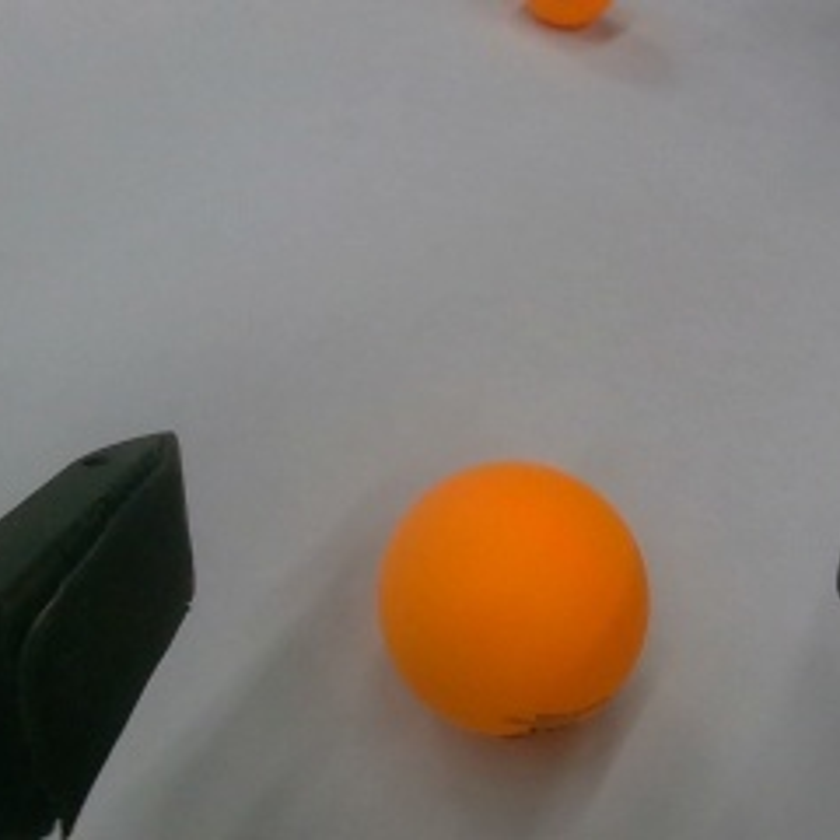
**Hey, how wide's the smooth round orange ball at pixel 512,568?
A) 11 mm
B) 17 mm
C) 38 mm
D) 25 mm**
C) 38 mm

